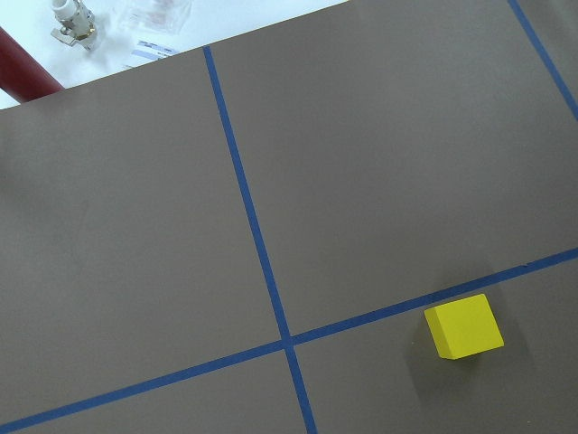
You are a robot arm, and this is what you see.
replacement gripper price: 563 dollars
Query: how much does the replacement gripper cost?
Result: the replacement gripper costs 563 dollars.
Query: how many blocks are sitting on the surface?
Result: just one
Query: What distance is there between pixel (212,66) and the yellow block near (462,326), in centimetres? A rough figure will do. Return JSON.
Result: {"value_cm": 44}
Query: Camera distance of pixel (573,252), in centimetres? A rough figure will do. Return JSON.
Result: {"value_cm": 45}
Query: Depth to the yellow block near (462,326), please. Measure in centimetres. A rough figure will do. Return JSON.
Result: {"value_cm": 39}
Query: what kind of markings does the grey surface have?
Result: straight blue lines crossing like a grid
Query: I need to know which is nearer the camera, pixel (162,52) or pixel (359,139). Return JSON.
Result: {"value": "pixel (359,139)"}
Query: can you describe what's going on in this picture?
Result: a yellow block sits on a flat grey-brown surface that's divided up by blue lines. at the top left, past the edge of the surface, there's a white area with a dark red bar, a whitish fitting and some clear plastic. nothing seems to be touching the block.
